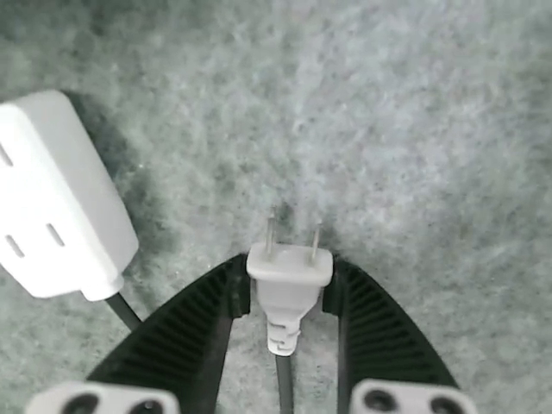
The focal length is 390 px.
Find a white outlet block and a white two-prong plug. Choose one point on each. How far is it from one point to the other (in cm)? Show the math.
White outlet block: at (52, 207), depth: about 9.8 cm
White two-prong plug: at (289, 267), depth: about 11.4 cm
Difference in the image plane: about 6.2 cm
Depth difference = 11.4 - 9.8 = 1.6 cm
Straight-line distance = sqrt(difference in the image plane^2 + depth difference^2) = sqrt(6.2^2 + 1.6^2) = 6.4 cm
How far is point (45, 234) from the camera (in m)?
0.101
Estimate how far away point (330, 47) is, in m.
0.096
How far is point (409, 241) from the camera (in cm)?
12.1
